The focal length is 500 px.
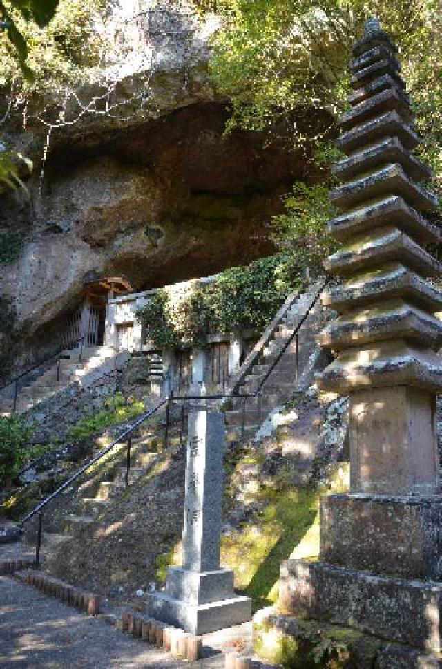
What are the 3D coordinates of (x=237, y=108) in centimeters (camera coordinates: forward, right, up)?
(1515, 50, 690)

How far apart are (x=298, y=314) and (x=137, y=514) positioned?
23.9 feet

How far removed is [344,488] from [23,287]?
17240 mm

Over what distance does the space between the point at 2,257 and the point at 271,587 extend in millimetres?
18057

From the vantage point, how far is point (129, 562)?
661cm

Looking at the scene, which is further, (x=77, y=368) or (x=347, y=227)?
(x=77, y=368)

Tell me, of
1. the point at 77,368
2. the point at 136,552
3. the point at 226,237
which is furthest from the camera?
the point at 226,237

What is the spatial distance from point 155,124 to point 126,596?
60.3 feet

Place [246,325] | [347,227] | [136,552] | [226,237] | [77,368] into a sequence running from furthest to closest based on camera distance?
[226,237], [77,368], [246,325], [136,552], [347,227]

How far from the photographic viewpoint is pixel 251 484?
7090 mm

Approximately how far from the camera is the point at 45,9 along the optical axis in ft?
4.49

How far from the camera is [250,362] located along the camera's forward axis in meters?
11.5

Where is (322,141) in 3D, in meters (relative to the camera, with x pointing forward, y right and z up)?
(18.31, 3.77, 7.14)

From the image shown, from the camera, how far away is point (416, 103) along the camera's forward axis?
1120cm

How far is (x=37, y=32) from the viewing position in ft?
51.5

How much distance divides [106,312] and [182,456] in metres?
12.7

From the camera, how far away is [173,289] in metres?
17.7

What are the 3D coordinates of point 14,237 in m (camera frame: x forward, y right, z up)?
(20.31, -8.48, 3.98)

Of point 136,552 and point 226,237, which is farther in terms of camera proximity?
point 226,237

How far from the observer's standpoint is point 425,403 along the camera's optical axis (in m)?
4.29

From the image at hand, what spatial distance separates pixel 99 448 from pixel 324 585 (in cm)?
868

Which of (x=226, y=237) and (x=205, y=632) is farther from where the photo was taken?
(x=226, y=237)

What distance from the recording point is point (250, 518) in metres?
6.50
